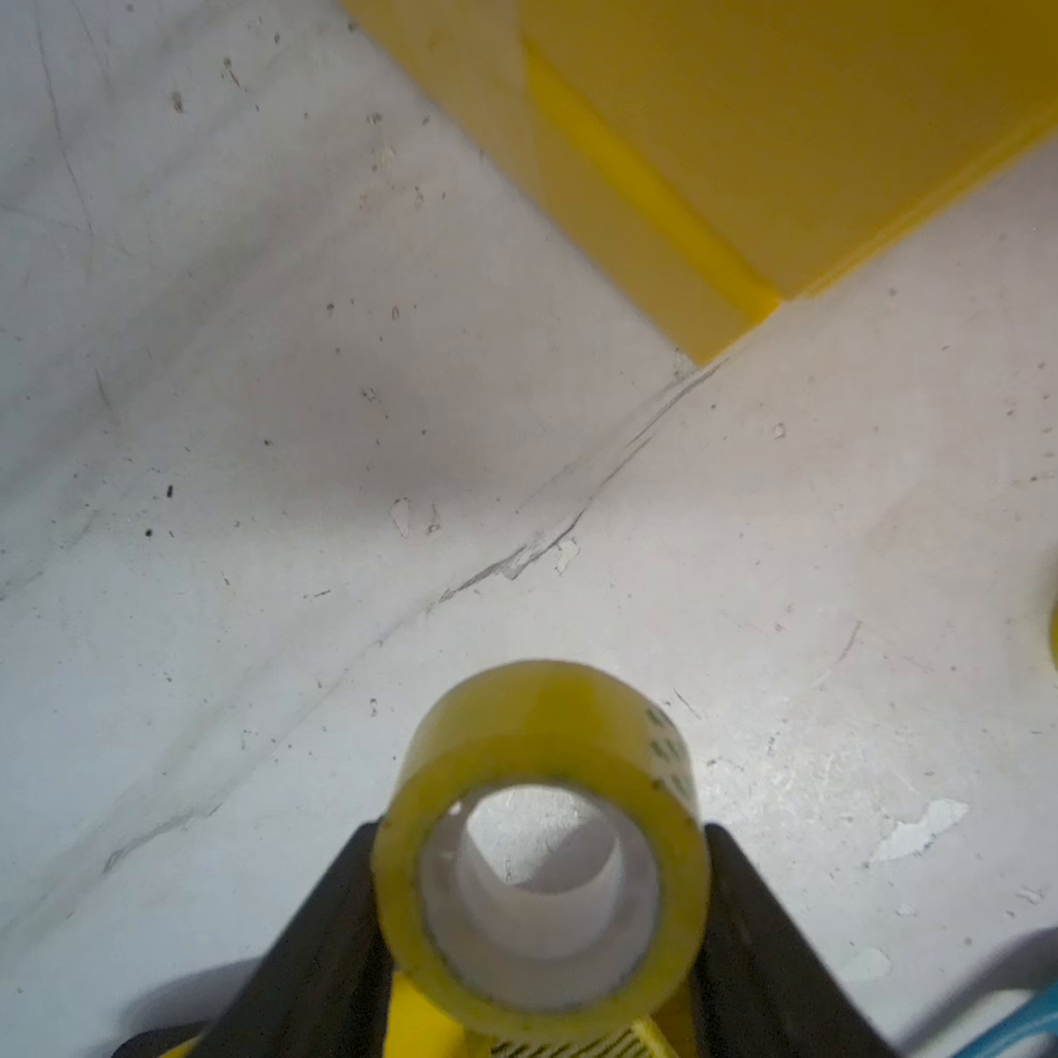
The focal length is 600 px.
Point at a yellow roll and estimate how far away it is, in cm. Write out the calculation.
Position in the image: (588, 725)
Opposite edges: (373, 851), (706, 851)
Apparent span = 706 − 373 = 333 px
Actual span ≈ 4.3 cm
Distance = focal length × actual span / apparent span = 600 × 4.3 / 333 = 7.7 cm
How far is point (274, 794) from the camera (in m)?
0.207
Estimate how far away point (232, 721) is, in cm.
20.6
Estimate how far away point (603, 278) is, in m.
0.187
